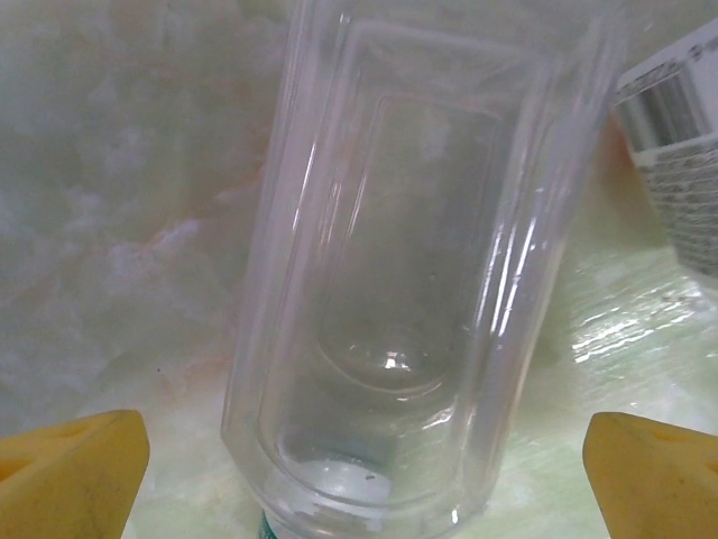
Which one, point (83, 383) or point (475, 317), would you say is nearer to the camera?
point (475, 317)

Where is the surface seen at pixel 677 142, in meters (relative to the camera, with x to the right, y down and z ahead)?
(0.059, -0.024, 0.081)

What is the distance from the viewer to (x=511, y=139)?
12.1 cm

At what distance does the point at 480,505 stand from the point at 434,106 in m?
0.121

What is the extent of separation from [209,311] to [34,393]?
75 mm

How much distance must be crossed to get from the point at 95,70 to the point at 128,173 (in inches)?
1.27

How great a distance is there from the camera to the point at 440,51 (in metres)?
0.120

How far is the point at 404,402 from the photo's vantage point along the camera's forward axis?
5.33 inches

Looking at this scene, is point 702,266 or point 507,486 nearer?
point 702,266

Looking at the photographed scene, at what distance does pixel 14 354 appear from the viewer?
0.501 feet

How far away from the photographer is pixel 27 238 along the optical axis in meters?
0.145

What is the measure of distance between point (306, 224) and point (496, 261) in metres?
0.056

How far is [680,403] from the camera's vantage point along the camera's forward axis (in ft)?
0.407

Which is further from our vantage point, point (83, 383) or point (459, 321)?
point (83, 383)

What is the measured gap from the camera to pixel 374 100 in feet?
0.407

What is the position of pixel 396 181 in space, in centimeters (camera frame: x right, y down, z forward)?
(1.1, -2.5, 12.6)

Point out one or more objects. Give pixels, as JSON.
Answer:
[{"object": "clear bottle", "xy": [404, 282]}]

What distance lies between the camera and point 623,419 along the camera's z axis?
0.274 ft
